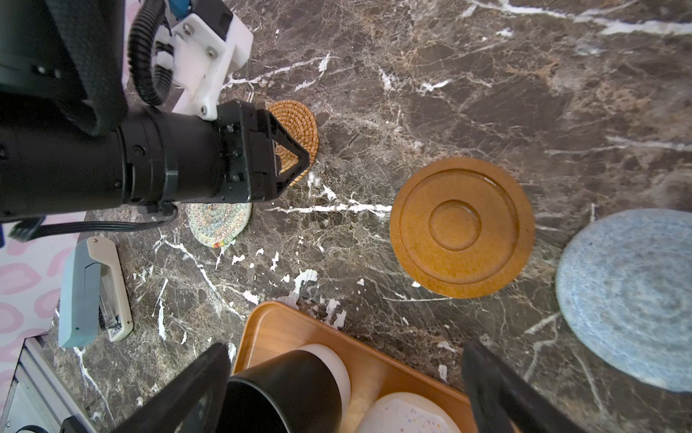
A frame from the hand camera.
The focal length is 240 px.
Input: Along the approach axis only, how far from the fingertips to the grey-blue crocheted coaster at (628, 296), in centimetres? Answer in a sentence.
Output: The fingertips would draw level with the grey-blue crocheted coaster at (628, 296) after a forward move of 6.1 cm.
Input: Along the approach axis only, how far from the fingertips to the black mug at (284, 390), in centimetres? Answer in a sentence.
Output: The fingertips would draw level with the black mug at (284, 390) after a forward move of 3.0 cm.
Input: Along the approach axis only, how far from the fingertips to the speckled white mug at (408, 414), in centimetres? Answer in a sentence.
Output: The fingertips would draw level with the speckled white mug at (408, 414) after a forward move of 2.9 cm.
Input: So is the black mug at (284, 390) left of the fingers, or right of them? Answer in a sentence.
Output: From the hand's current position, the black mug at (284, 390) is to the left.
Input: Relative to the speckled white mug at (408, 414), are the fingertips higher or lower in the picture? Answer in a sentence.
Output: In the picture, the fingertips appear higher than the speckled white mug at (408, 414).
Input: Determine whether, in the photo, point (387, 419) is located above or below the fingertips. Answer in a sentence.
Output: In the photo, point (387, 419) is below the fingertips.
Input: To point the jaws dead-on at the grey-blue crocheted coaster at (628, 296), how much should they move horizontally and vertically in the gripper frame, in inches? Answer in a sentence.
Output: The gripper should go 7.4 in to the right and 1.1 in down.
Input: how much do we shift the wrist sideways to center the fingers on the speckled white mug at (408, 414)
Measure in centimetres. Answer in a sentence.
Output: The TCP must translate sideways to align with the speckled white mug at (408, 414), by 4.4 cm to the right.
